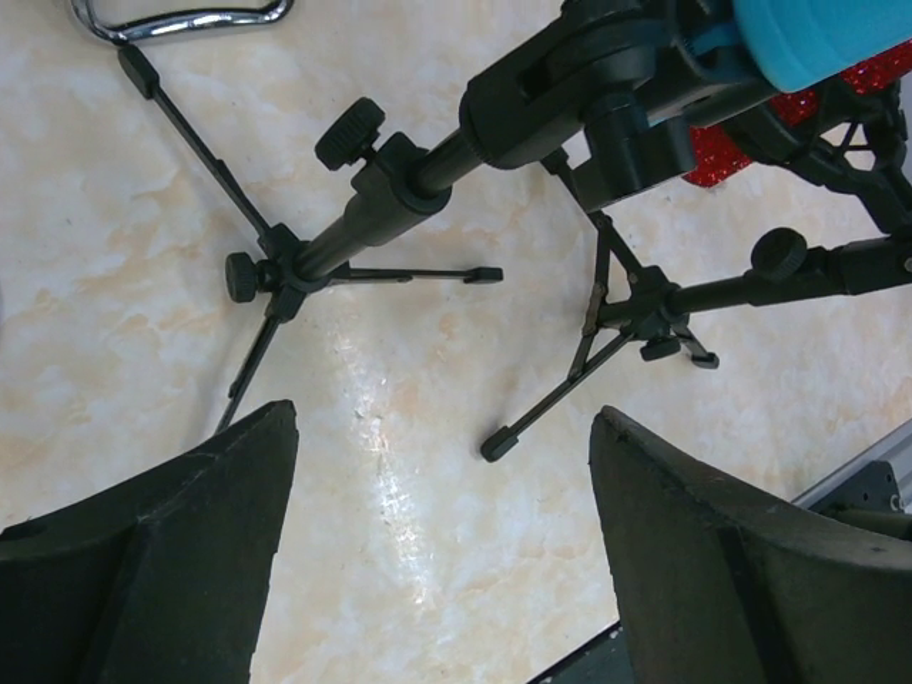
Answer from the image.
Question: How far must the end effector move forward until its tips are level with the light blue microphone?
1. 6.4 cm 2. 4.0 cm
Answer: 2

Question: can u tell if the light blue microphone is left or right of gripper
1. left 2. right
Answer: 2

